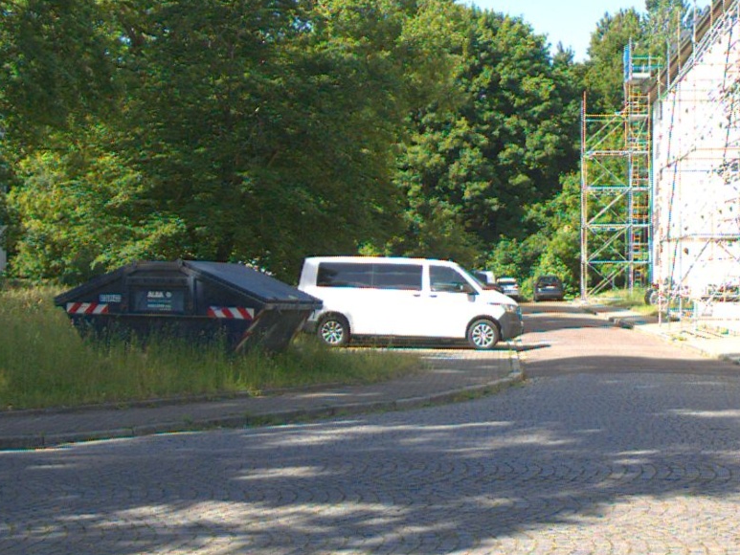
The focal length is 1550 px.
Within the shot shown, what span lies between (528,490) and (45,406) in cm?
895

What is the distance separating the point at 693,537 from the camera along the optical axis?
8983 millimetres

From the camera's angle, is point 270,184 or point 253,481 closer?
point 253,481

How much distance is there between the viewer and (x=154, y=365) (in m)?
20.7

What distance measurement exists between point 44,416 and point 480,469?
25.5 feet

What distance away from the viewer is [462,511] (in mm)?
10022

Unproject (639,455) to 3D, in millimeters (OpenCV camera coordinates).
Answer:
(2240, 1407, 12752)

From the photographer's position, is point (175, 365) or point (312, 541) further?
point (175, 365)

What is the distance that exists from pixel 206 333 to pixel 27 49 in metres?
16.9

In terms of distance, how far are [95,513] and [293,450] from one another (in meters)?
3.95

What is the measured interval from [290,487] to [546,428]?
5.09 meters

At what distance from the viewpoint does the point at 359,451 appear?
13.4 metres

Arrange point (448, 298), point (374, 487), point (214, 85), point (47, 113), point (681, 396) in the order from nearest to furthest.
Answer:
point (374, 487) → point (681, 396) → point (448, 298) → point (47, 113) → point (214, 85)

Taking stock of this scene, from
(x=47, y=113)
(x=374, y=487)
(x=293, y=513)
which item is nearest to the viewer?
(x=293, y=513)

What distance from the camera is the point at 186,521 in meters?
9.66

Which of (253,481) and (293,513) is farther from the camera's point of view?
(253,481)

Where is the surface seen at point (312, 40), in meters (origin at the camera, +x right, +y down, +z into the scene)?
(-2.35, -9.24, 63.48)

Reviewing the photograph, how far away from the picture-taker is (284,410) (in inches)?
722

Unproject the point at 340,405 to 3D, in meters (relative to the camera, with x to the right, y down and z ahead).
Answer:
(-0.37, 1.50, 19.10)

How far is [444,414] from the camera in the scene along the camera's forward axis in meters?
17.6

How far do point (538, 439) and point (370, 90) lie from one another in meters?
39.0

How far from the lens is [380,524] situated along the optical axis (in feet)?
31.0

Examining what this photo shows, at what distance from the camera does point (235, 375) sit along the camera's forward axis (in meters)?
20.8
